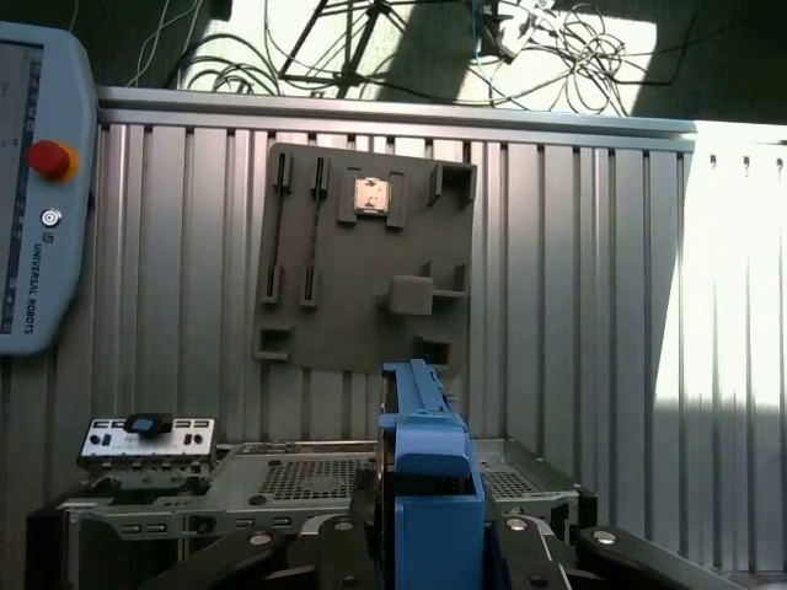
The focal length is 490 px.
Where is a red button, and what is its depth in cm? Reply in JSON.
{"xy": [47, 159], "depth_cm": 41.1}
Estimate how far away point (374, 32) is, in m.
1.367
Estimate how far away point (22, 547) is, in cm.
44.7
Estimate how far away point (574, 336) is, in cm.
51.0
